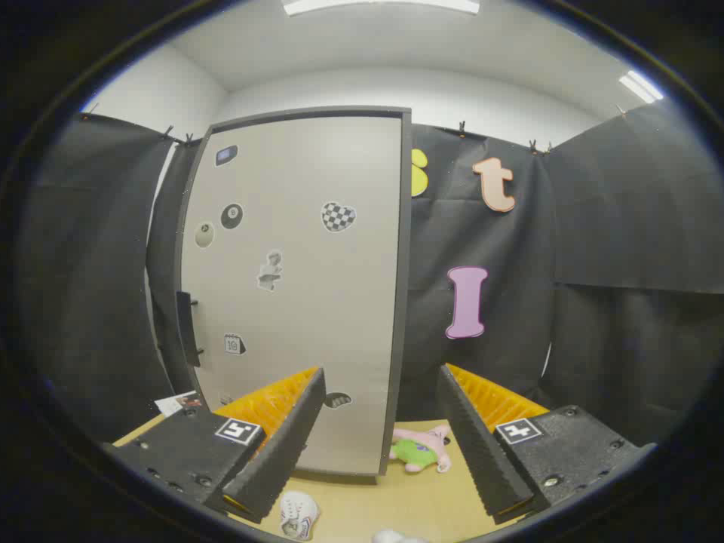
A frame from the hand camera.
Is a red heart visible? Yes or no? no
